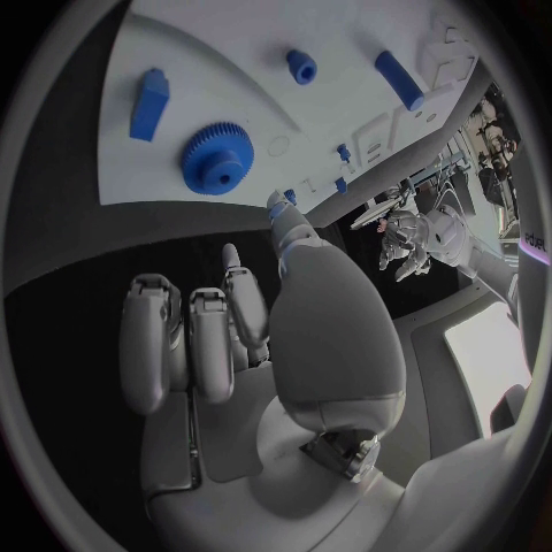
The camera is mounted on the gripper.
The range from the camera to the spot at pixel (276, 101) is 84 mm.
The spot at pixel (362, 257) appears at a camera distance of 2541 mm.
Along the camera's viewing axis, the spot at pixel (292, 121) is 107 mm out.
